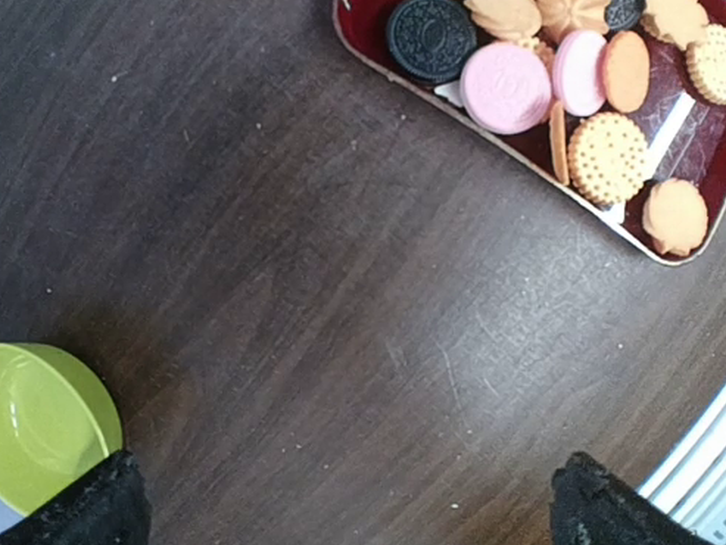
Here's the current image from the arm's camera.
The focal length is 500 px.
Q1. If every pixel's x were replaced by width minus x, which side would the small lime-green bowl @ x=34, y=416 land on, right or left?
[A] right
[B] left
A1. [A] right

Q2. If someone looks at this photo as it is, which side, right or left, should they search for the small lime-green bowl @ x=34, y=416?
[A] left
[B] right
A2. [A] left

